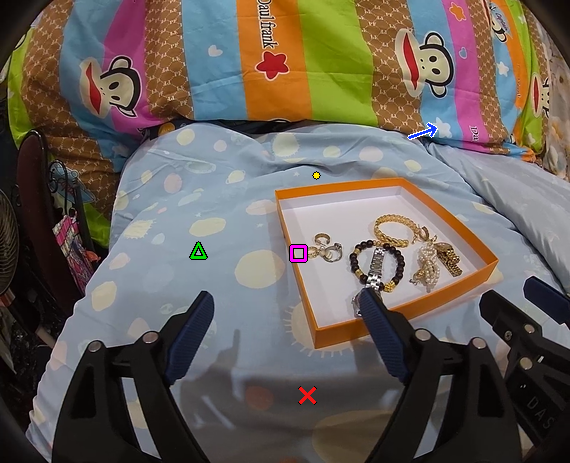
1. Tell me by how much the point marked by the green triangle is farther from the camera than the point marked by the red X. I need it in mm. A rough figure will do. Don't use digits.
One hundred thirty-four millimetres.
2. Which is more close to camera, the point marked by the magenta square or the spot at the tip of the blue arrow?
The point marked by the magenta square.
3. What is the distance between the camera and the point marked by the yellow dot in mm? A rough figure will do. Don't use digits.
Three hundred forty-seven millimetres.
